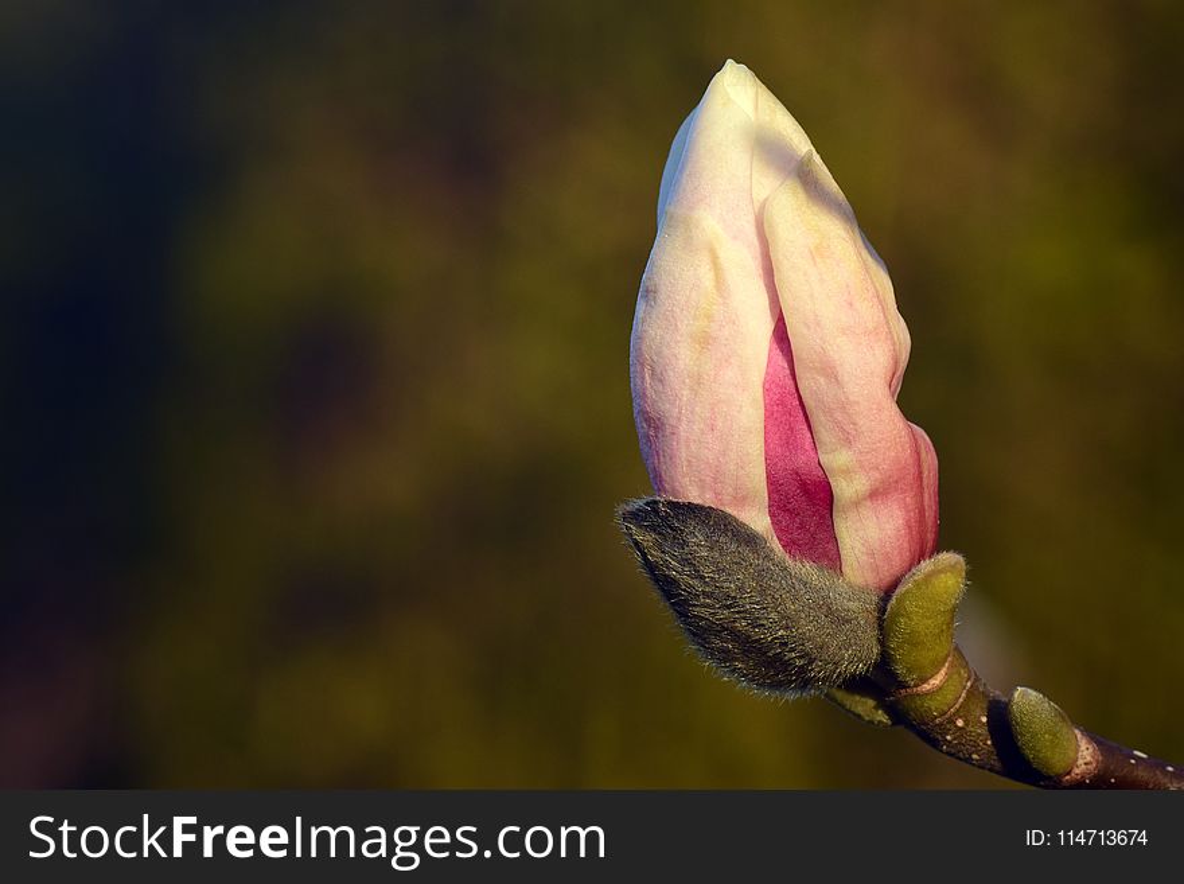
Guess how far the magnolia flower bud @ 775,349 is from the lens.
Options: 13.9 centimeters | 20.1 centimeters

20.1 centimeters

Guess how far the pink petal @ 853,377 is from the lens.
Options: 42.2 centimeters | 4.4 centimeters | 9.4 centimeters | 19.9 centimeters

19.9 centimeters

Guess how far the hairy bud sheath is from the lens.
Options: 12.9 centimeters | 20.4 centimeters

20.4 centimeters

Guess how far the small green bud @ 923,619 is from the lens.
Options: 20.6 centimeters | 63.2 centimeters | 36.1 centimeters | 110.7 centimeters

20.6 centimeters

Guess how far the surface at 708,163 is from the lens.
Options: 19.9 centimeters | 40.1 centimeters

19.9 centimeters

